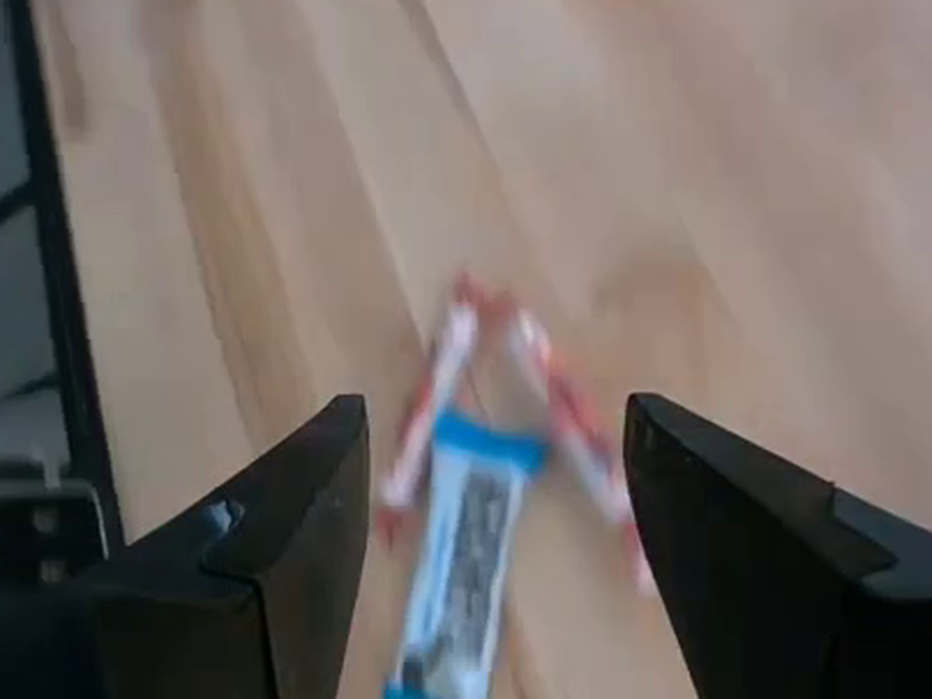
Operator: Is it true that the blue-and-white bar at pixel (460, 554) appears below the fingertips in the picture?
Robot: Yes.
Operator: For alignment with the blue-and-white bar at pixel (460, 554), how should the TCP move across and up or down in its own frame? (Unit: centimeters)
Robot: Left 0.7 cm / down 8.2 cm.
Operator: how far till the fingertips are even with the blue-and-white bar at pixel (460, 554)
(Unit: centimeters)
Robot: Roughly 7.6 cm.
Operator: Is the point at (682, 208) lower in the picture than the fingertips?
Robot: No.
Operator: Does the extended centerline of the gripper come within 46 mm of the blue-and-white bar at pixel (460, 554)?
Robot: No.
